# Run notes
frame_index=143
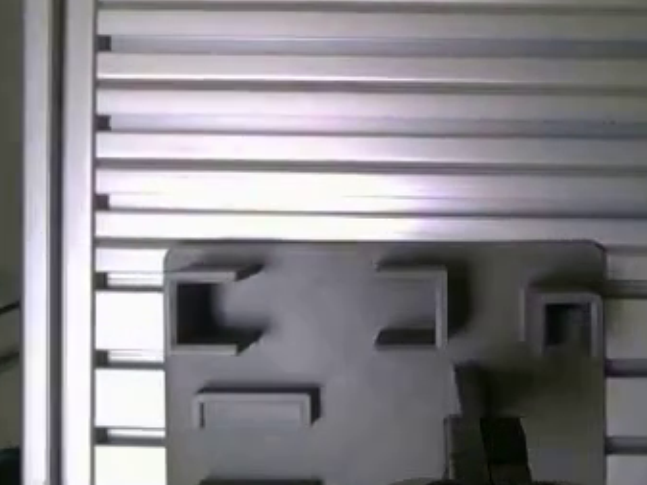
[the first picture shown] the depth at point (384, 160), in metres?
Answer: 0.376
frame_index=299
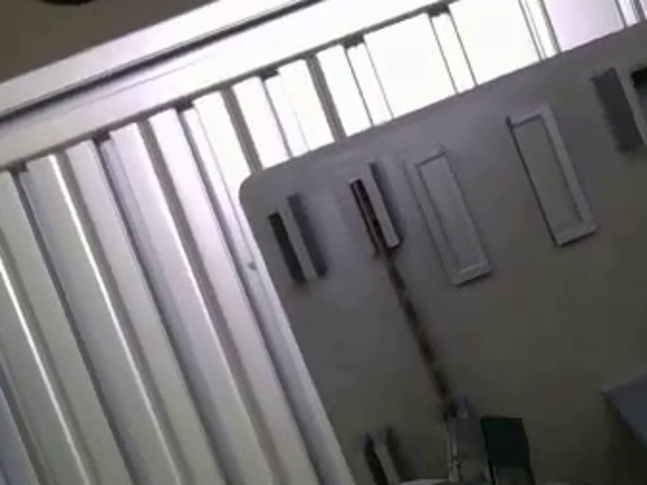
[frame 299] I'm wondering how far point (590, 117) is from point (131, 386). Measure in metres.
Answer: 0.235
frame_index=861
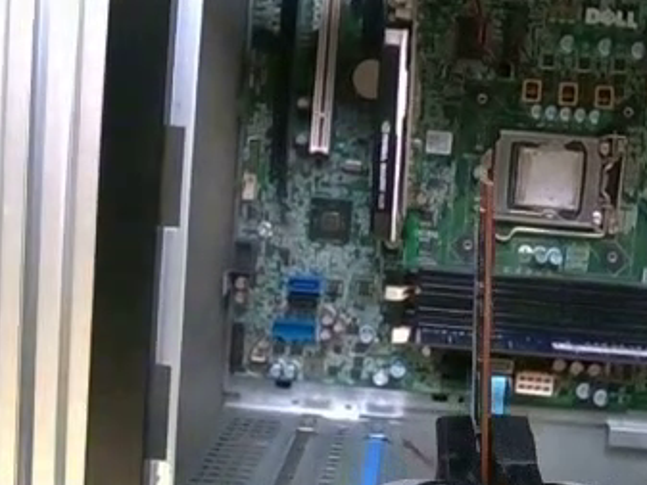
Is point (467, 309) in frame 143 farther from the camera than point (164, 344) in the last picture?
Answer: yes
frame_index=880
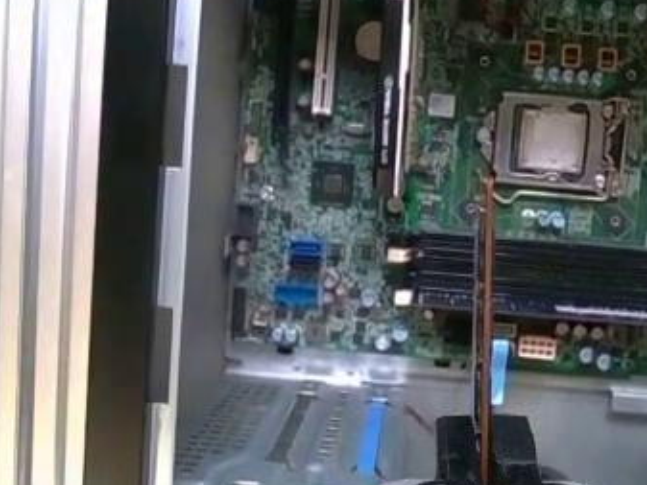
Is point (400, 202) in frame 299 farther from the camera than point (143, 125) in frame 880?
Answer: yes
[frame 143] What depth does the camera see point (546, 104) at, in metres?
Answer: 0.362
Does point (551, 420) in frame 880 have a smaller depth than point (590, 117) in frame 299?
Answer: no
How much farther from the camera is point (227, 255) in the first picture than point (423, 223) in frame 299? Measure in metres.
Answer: 0.063
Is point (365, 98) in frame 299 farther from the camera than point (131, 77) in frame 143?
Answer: no
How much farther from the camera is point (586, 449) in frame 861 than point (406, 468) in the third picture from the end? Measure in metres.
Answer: 0.074
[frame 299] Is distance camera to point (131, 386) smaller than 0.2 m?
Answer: no
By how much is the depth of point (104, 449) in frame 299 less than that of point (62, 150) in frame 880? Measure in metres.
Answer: 0.062
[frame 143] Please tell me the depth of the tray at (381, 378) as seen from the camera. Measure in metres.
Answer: 0.375
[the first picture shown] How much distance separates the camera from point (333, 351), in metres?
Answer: 0.378
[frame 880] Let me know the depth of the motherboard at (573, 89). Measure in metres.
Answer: 0.369
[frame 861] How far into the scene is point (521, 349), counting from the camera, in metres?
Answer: 0.361
